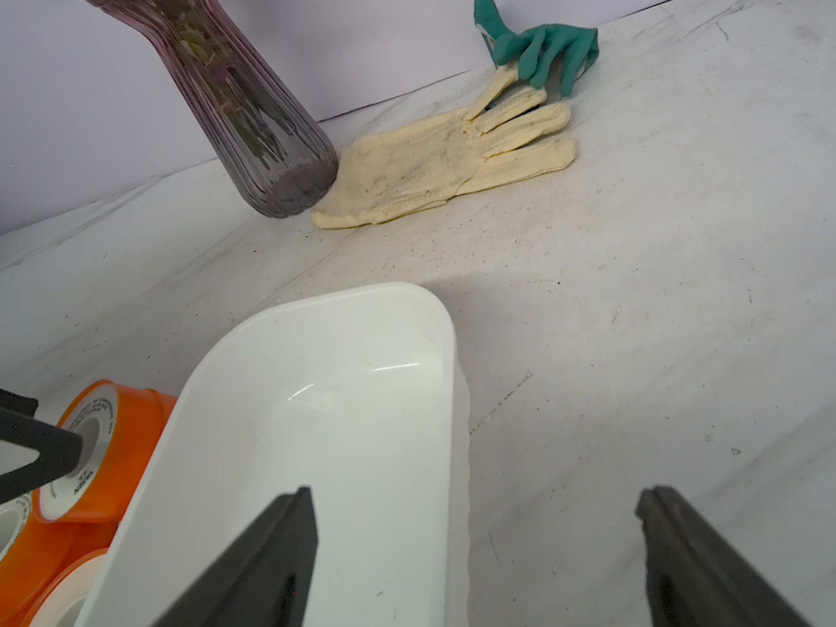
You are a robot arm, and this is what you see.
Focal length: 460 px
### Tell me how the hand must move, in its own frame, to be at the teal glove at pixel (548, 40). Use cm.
right 7.0, up 6.3 and forward 40.7

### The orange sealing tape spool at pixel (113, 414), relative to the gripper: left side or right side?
left

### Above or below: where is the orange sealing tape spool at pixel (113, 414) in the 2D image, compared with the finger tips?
Above.

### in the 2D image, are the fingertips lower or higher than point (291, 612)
Higher.

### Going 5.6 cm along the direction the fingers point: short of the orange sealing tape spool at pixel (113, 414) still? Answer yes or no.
Yes.

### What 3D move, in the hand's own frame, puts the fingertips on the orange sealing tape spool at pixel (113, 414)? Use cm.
left 20.4, down 10.4 and forward 13.0

